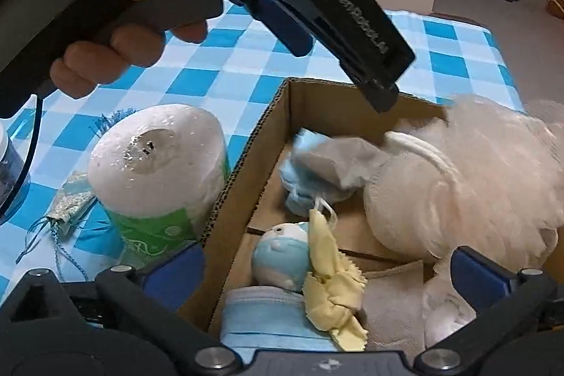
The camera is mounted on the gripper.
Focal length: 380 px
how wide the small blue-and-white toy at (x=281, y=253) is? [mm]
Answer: 39mm.
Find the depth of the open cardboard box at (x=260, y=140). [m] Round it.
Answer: 0.30m.
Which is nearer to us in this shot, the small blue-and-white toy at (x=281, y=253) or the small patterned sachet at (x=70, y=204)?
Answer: The small blue-and-white toy.
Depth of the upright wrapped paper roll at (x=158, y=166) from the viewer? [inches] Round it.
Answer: 9in.
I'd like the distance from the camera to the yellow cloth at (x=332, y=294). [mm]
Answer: 216mm.
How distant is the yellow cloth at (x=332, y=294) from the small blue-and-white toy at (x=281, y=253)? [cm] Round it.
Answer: 5cm.
